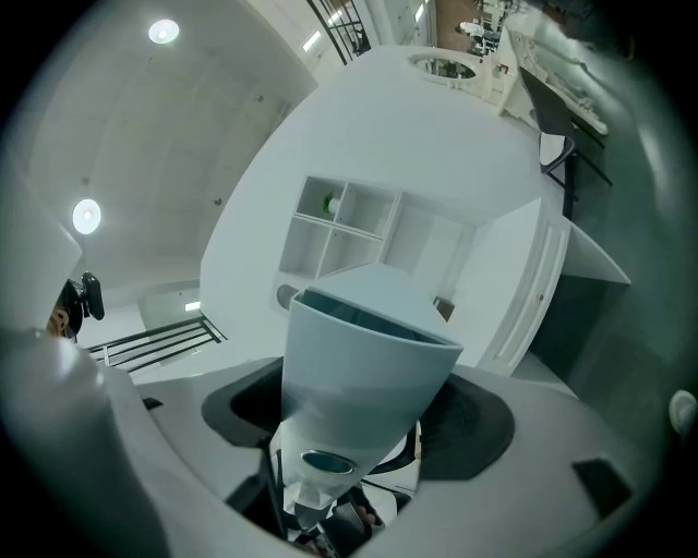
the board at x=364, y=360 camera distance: 0.06 metres.
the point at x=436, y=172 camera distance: 0.62 metres.
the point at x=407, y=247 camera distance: 0.90 metres.
